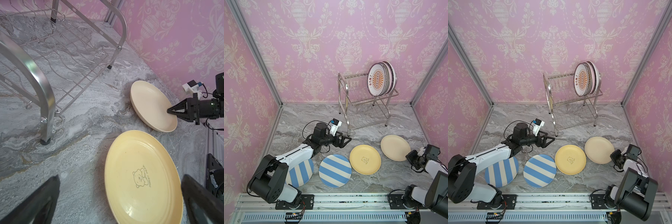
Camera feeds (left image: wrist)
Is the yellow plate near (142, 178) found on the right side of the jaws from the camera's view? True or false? True.
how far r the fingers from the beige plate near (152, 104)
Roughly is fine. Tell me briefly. Distance from the fingertips to the beige plate near (152, 104): 39cm.
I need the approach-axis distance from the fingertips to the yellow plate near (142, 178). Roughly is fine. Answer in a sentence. Moving straight along its axis, the tool tip reaches the level of the yellow plate near (142, 178) after 13cm.
